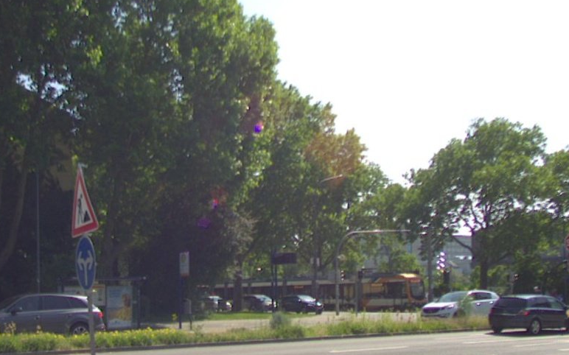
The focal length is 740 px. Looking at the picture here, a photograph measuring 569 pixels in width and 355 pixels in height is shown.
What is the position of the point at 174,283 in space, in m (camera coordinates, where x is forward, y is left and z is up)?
(42.29, 6.41, -5.94)

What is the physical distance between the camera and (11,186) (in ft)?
138

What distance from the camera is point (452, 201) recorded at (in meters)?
77.9

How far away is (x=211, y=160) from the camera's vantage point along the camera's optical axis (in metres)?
38.0

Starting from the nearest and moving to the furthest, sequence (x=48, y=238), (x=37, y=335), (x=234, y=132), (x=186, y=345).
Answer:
(x=37, y=335) → (x=186, y=345) → (x=234, y=132) → (x=48, y=238)

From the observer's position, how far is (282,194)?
63049 millimetres

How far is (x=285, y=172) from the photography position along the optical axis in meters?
55.9

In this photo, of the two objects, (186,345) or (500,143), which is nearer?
(186,345)

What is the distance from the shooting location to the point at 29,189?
42.6 meters

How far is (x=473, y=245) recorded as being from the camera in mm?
79240

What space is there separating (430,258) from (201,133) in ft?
116

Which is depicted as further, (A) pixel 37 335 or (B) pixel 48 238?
(B) pixel 48 238

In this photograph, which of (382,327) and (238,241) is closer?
(382,327)

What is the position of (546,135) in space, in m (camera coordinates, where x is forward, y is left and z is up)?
(81.77, -26.09, 3.84)

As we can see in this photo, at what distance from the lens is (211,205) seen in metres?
46.3

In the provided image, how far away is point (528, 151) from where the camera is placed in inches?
3108

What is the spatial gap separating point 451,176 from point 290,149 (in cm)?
2889

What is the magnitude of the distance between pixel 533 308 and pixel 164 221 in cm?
2110

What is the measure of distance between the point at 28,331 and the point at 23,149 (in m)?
19.7

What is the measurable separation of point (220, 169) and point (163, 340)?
59.3 ft

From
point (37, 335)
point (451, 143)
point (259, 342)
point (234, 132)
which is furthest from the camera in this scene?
point (451, 143)

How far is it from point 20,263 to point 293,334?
2303 centimetres

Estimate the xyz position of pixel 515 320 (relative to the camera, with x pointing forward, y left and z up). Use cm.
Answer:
(2835, -835, -518)
